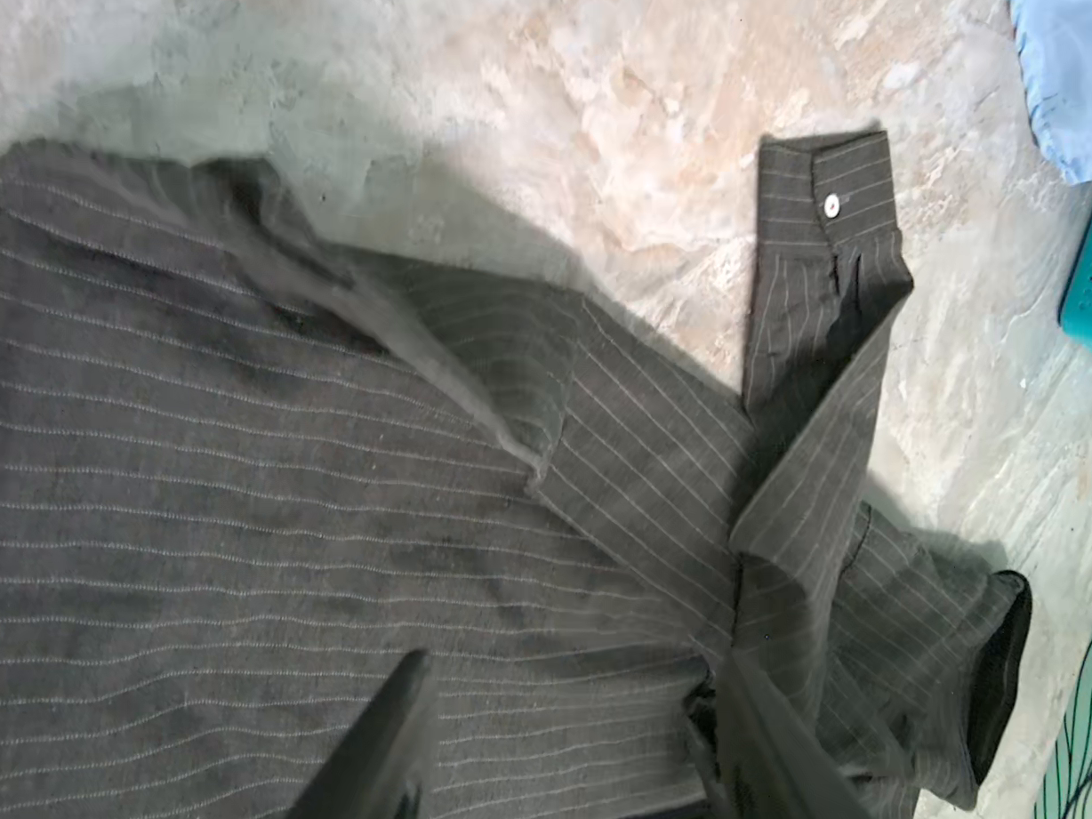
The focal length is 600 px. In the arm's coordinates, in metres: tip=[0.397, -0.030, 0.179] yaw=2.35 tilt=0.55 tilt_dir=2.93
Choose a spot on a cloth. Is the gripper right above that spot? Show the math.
Cloth: pixel (282, 456)
Going straight down, the gripper lands at: (375, 402)
Gap right in the picture ≈ -0.035 m
Gap up in the picture ≈ -0.016 m
Picture right, in the arm's axes = (cos(yaw), sin(yaw)) = (cos(2.35), sin(2.35)) = (-0.703, 0.711)
Picture up, in the arm's axes = (-sin(yaw), cos(yaw)) = (-0.711, -0.703)
Move = gap right × picture right + gap up × picture up = -0.035 × (-0.703, 0.711) + (-0.016) × (-0.711, -0.703) = (0.036, -0.014) m
Target = tip + move = (0.397, -0.030) + (0.036, -0.014) = (0.433, -0.044) m
Length of the move = √(0.036² + (-0.014)²) = 0.039 m
Lined up (within 0.02 m)? 0.039 ≥ 0.02, so no
